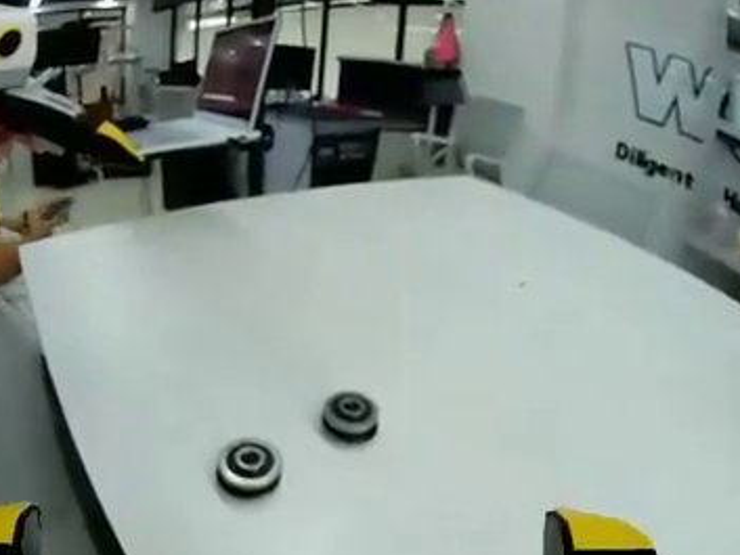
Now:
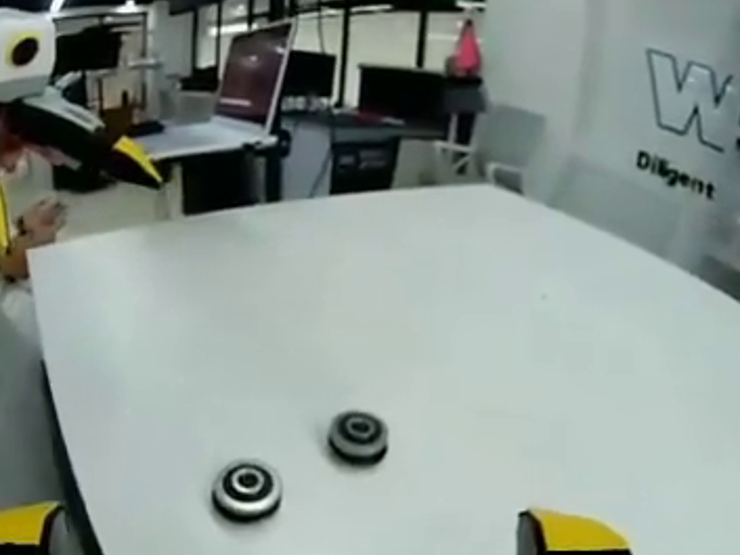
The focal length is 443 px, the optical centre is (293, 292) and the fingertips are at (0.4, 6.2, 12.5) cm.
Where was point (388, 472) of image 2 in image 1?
[380, 449]
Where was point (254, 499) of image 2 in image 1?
[256, 475]
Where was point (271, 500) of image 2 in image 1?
[272, 476]
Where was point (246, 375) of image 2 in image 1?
[240, 361]
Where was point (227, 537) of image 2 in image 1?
[231, 511]
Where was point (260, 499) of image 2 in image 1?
[262, 475]
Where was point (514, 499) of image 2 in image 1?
[502, 478]
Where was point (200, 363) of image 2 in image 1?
[195, 350]
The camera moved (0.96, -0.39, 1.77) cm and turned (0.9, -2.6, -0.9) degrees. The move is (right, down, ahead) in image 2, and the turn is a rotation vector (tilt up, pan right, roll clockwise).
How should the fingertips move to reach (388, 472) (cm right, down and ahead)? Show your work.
Same point in image 1: (380, 449)
Lens distortion: too large to triangulate
Depth ~ 28.7 cm
Right of the camera ~ 6.7 cm
Down from the camera ~ 12.6 cm
From the fingertips = (right, down, depth) - fingertips = (6.7, 12.6, 28.7) - (0.4, 6.2, 12.5) = (6.3, 6.4, 16.2) cm
Between the fingers? no
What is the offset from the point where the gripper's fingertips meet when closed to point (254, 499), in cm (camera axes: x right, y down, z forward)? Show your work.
Same point in image 1: (256, 475)
Lens distortion: large, but it has little effect on this depth
With the camera's turn undone = (256, 475) rotated by (-0.9, 2.6, 0.9) degrees = (273, 482)
Disparity in x = 273 - 254 = 19 px
Pixels from centre = 273 - 293 = -20 px
Depth = (focal length * move right - pixels from centre * move ahead) / disparity = (443 * 0.96 - (-20) * 1.77) / 19 = (425.28 - (-35.4)) / 19 = 460.68 / 19 = 24.2 cm
Right of the camera ~ -2.3 cm
Down from the camera ~ 12.3 cm
From the fingertips = (right, down, depth) - fingertips = (-2.3, 12.3, 24.2) - (0.4, 6.2, 12.5) = (-2.7, 6.1, 11.7) cm
Between the fingers? no
